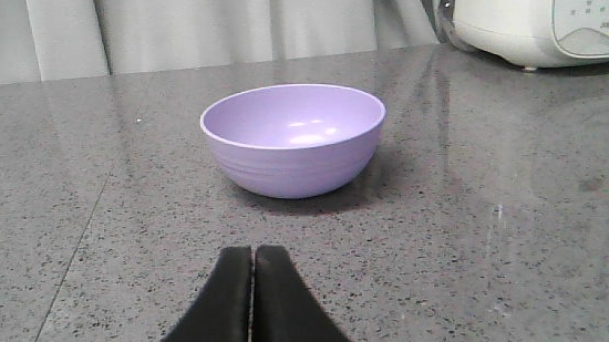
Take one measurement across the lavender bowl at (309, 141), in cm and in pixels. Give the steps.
Actual size: about 11.3 cm
Edges: (208, 141), (378, 141)
Size in pixels = 378 - 208 = 170 px
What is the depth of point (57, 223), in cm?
39.7
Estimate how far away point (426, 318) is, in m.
0.28
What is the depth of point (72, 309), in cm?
30.7
